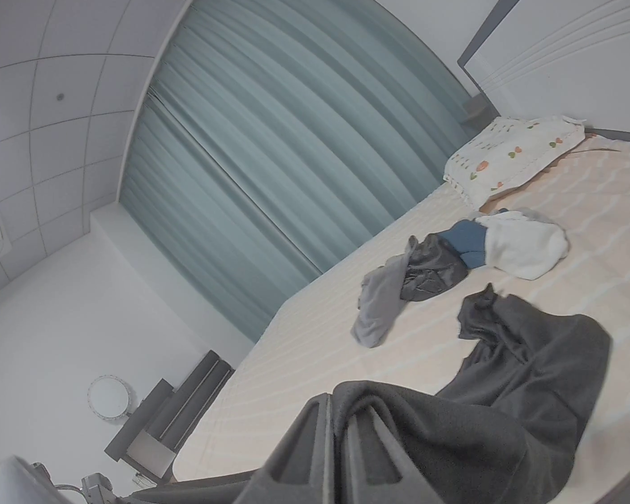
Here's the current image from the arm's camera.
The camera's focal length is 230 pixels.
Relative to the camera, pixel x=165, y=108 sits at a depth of 183.7 cm.
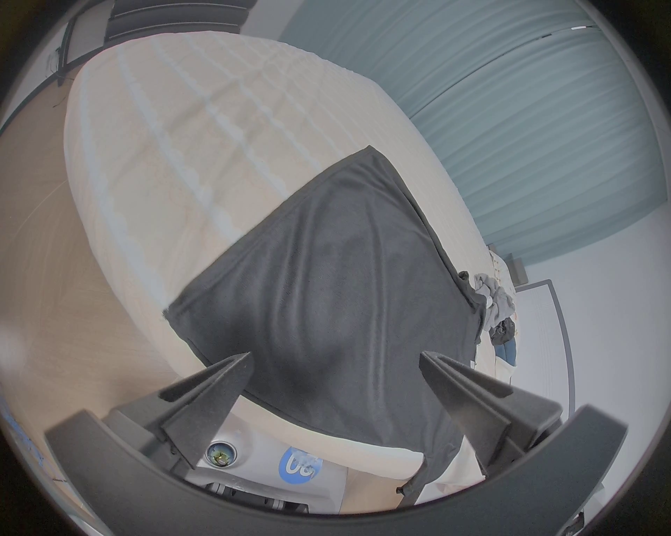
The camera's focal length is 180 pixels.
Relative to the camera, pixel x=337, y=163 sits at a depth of 24.6 cm.
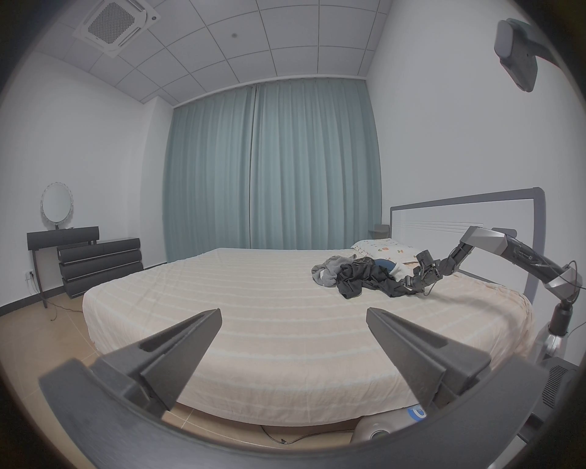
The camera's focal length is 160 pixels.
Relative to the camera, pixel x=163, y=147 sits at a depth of 200.9 cm.
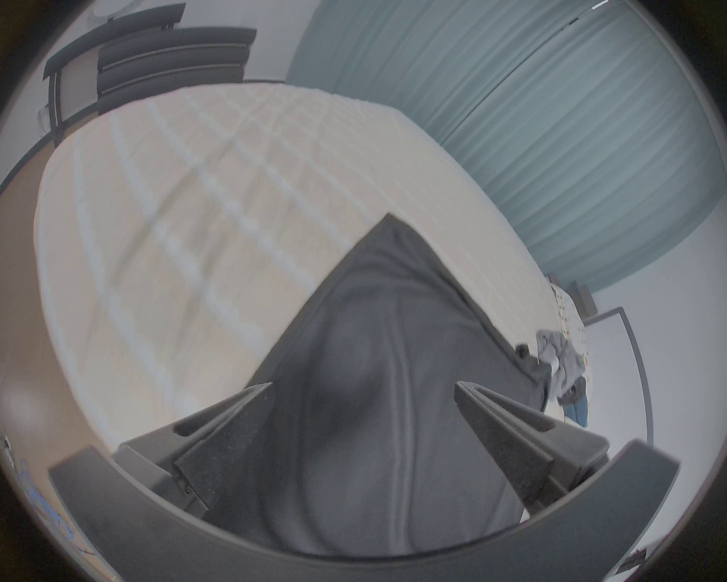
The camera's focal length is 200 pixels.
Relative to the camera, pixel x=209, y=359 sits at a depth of 12.1 cm.
